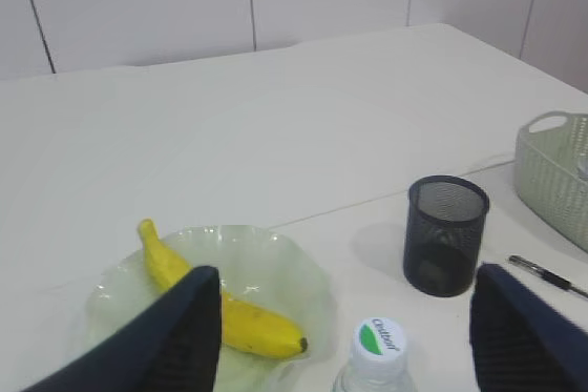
1. depth of the bottle cap seen at <379, 343>
(Unit: cm)
29.1
2. What's the grasp width for the bottle cap seen at <379, 343> (cm)?
3.0
